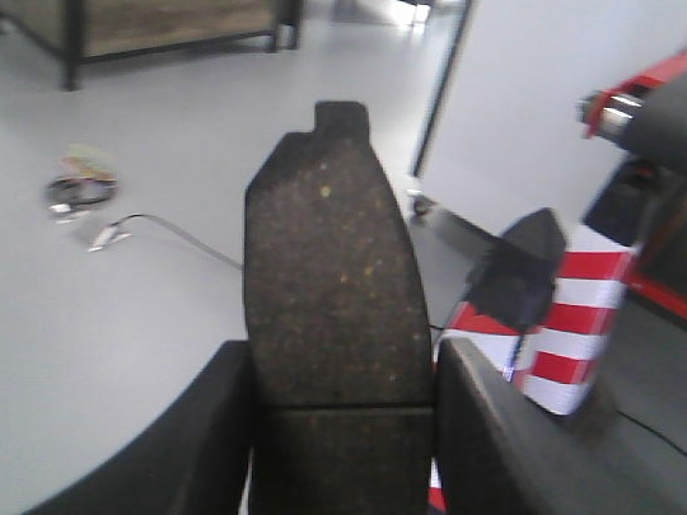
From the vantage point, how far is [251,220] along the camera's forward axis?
0.425ft

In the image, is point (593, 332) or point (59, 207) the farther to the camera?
point (59, 207)

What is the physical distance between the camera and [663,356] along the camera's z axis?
178.3cm

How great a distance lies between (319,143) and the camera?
0.135 meters

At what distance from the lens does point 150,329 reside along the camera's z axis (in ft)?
5.051

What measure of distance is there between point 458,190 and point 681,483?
0.977 metres

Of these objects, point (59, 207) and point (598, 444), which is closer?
point (598, 444)

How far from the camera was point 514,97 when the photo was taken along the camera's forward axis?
1713mm

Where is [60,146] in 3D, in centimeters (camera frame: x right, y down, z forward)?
(-95.6, -37.5, 212.1)

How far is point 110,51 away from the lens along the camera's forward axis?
8.246ft

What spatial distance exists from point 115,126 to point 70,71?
359 mm

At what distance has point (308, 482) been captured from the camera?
4.54 inches

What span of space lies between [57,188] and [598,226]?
151.8 centimetres

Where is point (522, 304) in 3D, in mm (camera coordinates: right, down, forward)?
(272, 71, 960)

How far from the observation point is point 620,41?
147.4 centimetres

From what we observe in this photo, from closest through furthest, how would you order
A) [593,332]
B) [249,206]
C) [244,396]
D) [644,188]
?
1. [244,396]
2. [249,206]
3. [644,188]
4. [593,332]

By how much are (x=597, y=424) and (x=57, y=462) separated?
116.8 cm

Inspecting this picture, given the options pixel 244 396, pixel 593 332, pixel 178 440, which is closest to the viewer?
pixel 178 440

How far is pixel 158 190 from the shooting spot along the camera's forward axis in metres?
2.017

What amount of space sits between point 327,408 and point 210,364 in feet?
0.078

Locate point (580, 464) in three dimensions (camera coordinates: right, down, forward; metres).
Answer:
(0.029, 0.025, 0.079)

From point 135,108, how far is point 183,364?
133.6cm
